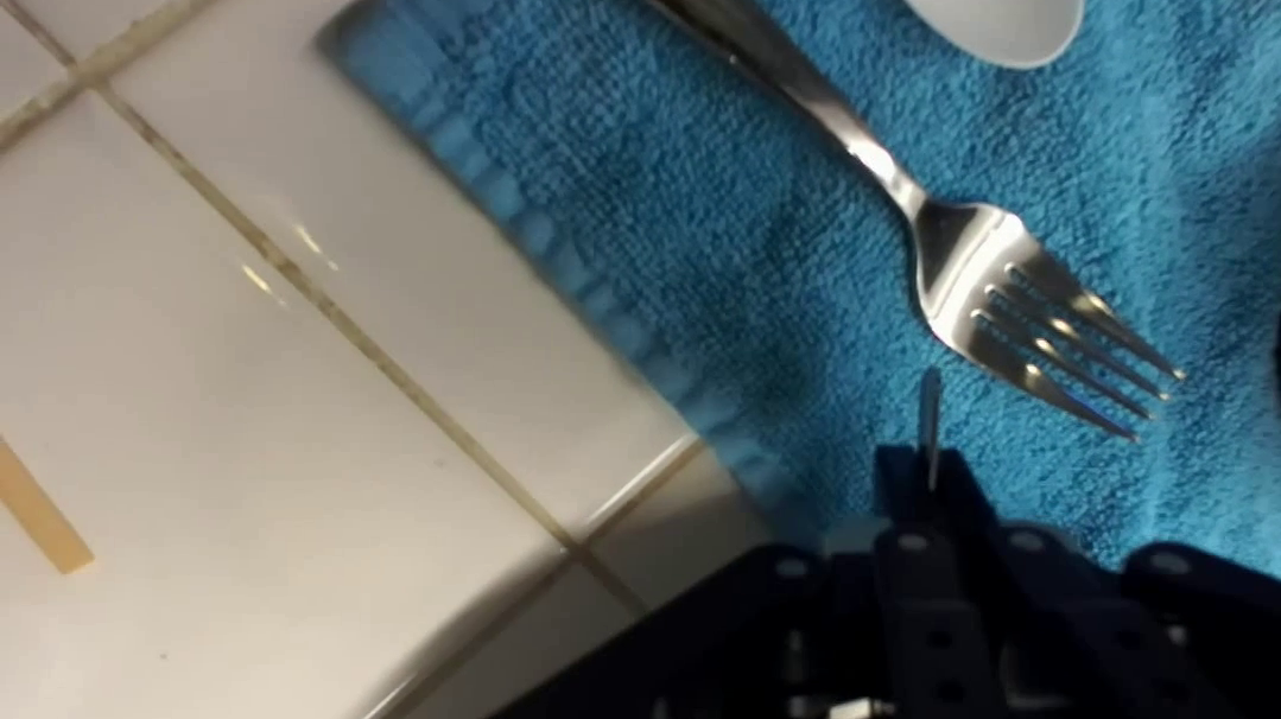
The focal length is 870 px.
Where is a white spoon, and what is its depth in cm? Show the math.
Position in the image: (1004, 10)
Endpoints: (920, 17), (1080, 17)
Size in the image = 1080 − 920 = 160 px
Actual size ≈ 3.2 cm
Depth = focal length × actual size / size in the image = 870 × 3.2 / 160 = 17.4 cm
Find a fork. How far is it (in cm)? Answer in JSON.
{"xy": [1010, 309], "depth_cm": 18.6}
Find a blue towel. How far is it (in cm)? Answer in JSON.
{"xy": [1242, 107], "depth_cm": 19.6}
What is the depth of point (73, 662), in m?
0.149
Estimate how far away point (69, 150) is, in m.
0.133
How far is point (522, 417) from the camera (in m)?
0.164
